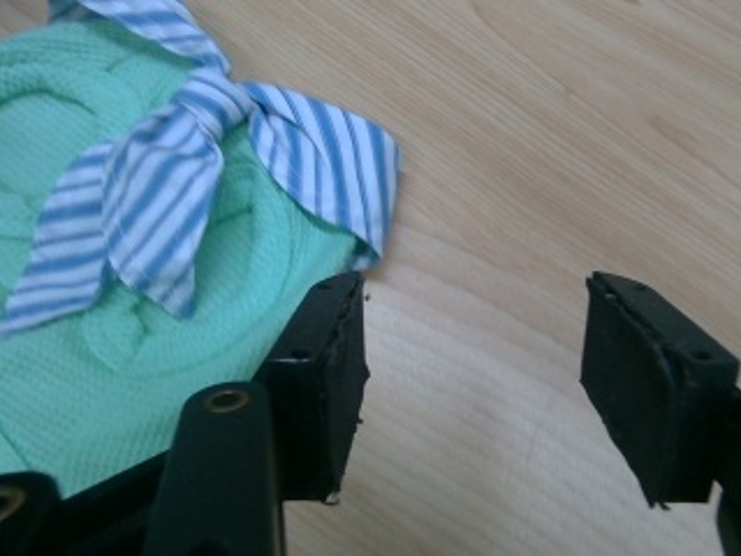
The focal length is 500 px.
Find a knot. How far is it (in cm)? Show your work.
Location: (216, 98)
Opposite edges: (189, 77), (237, 122)
Size in pixels = √((237 − 189)² + (122 − 77)²) = 66 px
Physical size ≈ 2.1 cm
Distance from the camera = focal length × physical size / size in pixels = 500 × 2.1 / 66 = 15.9 cm
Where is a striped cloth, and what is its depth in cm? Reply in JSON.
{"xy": [128, 207], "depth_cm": 15.0}
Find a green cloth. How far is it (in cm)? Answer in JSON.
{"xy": [65, 394], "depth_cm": 15.0}
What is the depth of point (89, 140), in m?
0.174
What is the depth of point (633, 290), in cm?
9.3
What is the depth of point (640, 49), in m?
0.213
